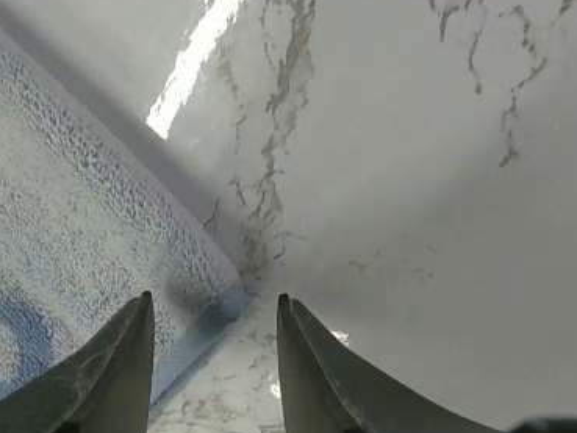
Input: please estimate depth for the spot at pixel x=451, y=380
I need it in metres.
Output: 0.152 metres or so.
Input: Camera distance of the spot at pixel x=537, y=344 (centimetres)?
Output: Looks like 14.4 centimetres.
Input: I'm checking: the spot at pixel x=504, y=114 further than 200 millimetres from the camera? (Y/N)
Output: N.
